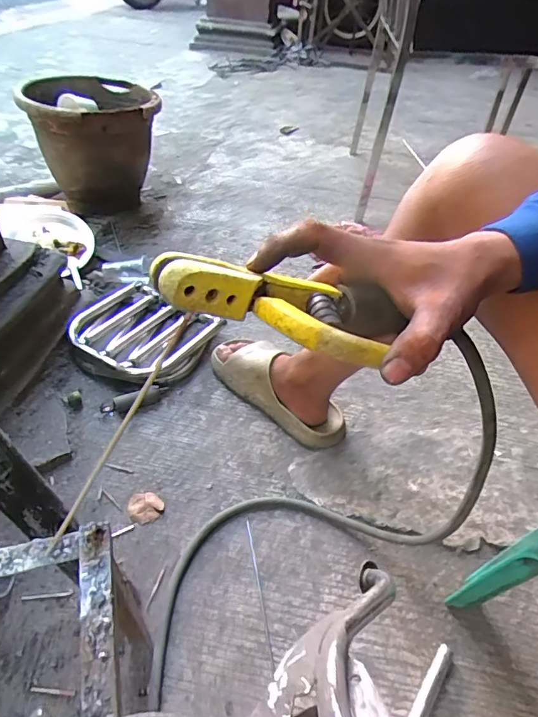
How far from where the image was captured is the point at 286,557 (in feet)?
2.220

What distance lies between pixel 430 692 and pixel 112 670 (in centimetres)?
42.7

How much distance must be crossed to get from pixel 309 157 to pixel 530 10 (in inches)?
33.21

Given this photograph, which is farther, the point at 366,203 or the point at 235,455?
the point at 366,203

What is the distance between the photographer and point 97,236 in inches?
49.22

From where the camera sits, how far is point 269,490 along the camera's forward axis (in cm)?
74.9

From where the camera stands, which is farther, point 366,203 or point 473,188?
point 366,203

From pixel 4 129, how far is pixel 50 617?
72.26 inches

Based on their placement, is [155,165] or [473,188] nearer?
[473,188]

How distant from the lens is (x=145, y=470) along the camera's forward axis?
757mm

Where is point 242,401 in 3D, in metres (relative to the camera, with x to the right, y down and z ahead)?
(-0.049, 0.080, 0.876)

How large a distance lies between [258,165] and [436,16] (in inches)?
29.31

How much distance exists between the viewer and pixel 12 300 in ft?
2.670

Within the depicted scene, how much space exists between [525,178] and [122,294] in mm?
823

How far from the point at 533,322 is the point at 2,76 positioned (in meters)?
2.664

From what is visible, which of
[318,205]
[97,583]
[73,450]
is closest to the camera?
[97,583]

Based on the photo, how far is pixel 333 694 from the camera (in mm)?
278

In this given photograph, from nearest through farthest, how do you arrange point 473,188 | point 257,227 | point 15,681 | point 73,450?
point 473,188 → point 15,681 → point 73,450 → point 257,227

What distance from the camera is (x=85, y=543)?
1.225ft

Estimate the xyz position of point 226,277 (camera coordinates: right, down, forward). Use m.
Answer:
(-0.024, -0.046, 0.266)

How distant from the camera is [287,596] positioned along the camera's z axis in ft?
2.096

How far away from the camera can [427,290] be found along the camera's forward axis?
0.299m

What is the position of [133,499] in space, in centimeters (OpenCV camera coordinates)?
(-20.5, 21.3, 71.6)
